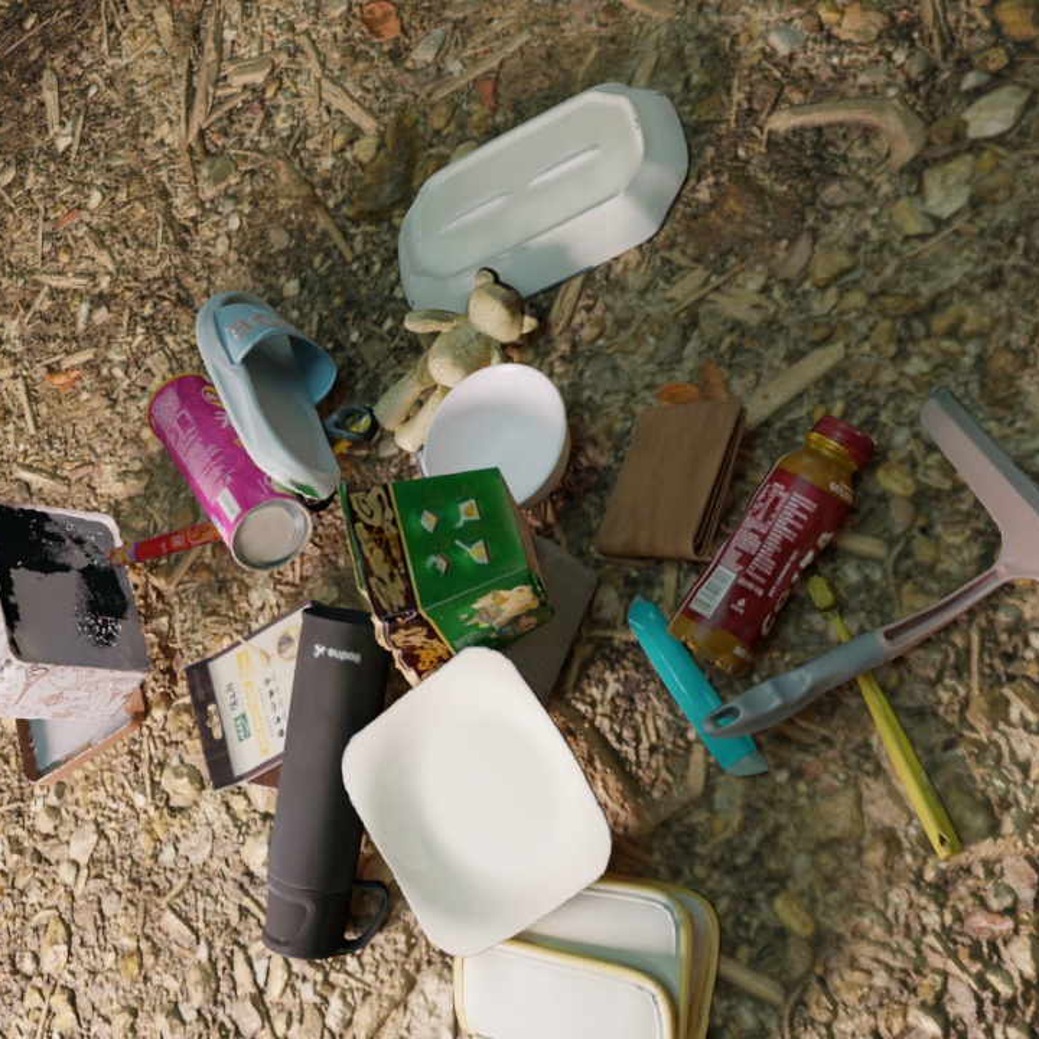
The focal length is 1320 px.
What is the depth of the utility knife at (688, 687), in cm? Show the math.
Opposite edges: (630, 605), (753, 775)
True span parallel to the image plane ≈ 14.0 cm
Apparent span = √((753 − 630)² + (775 − 605)²) = 210 px
Depth = focal length × true span / apparent span = 1320 × 14.0 / 210 = 88.0 cm
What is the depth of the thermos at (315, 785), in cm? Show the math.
Opposite edges: (348, 610), (322, 959)
True span parallel to the image plane ≈ 25.0 cm
Apparent span = √((348 − 322)² + (959 − 610)²) = 350 px
Depth = focal length × true span / apparent span = 1320 × 25.0 / 350 = 94.3 cm
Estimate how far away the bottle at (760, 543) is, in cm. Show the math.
Opposite edges: (853, 427), (701, 656)
True span parallel to the image plane ≈ 17.9 cm
Apparent span = √((853 − 701)² + (656 − 427)²) = 275 px
Depth = focal length × true span / apparent span = 1320 × 17.9 / 275 = 85.9 cm
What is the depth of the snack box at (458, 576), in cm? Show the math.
Opposite edges: (342, 483), (421, 680)
True span parallel to the image plane ≈ 13.7 cm
Apparent span = √((421 − 342)² + (680 − 483)²) = 212 px
Depth = focal length × true span / apparent span = 1320 × 13.7 / 212 = 85.3 cm
